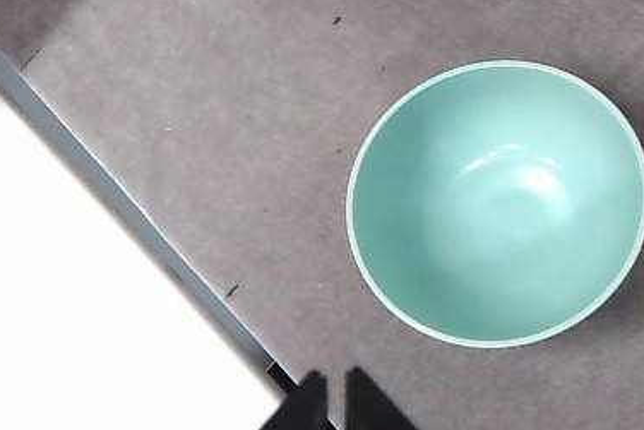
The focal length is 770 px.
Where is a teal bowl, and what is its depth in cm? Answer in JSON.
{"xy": [500, 203], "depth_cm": 36.1}
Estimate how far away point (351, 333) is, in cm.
37.1
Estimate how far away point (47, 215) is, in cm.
45.9
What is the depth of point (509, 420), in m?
0.334
